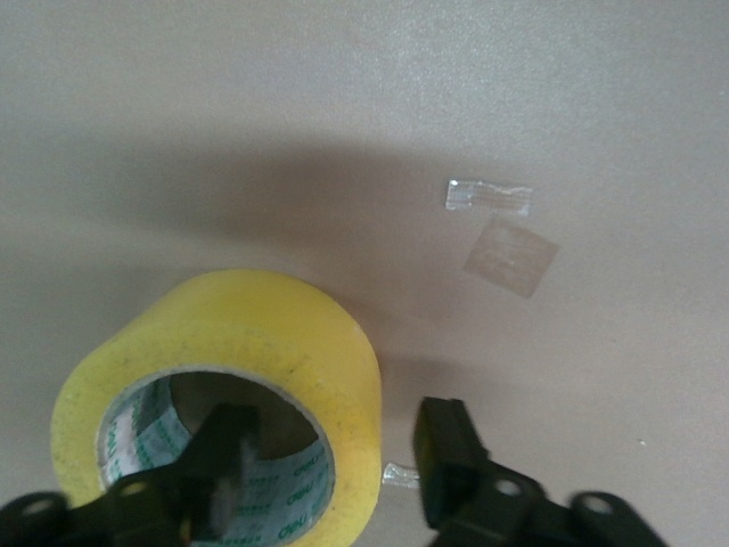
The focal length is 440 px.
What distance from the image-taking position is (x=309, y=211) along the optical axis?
0.542 feet

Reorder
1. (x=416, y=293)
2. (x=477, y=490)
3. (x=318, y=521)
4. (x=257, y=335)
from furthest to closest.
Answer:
(x=416, y=293)
(x=318, y=521)
(x=257, y=335)
(x=477, y=490)

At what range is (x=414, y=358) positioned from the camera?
0.184 metres

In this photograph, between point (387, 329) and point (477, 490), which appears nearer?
point (477, 490)

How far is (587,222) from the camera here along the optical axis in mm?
163

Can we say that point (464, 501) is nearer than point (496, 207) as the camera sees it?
Yes

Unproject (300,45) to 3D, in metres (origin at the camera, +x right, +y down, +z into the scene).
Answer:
(-0.023, -0.077, 0.147)

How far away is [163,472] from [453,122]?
13.6 centimetres

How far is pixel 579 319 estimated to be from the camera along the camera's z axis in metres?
0.176

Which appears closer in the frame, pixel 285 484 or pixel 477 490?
pixel 477 490

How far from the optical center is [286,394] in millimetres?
132

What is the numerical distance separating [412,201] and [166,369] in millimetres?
99

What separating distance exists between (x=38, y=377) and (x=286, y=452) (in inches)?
4.50

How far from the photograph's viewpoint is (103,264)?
175 mm

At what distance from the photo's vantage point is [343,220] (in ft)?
0.544

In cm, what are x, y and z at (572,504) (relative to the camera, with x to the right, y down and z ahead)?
(4.6, 5.1, 9.7)

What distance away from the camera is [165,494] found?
0.097m

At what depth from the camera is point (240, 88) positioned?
5.98 inches

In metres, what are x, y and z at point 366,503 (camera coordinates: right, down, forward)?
(0.000, 0.076, 0.147)

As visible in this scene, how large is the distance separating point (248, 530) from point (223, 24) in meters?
0.181

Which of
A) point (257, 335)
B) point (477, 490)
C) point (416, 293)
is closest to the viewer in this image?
point (477, 490)

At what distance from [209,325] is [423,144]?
9.4 centimetres

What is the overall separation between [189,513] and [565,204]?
0.500ft
